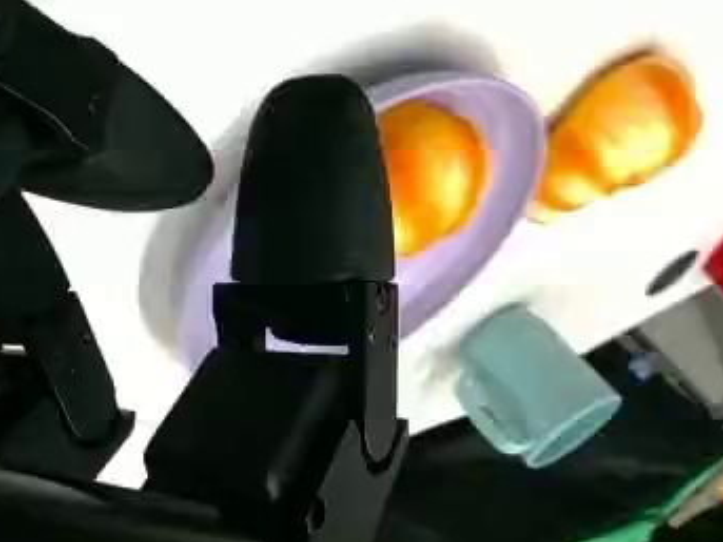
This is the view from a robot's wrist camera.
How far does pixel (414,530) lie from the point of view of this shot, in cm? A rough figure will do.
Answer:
~96 centimetres
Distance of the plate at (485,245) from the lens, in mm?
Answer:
~446 millimetres
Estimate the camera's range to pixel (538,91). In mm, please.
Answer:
~411 millimetres
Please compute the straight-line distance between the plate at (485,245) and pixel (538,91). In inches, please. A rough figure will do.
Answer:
~3 inches
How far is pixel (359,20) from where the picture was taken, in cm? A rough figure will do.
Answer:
~31 centimetres
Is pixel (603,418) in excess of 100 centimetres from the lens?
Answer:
Nope
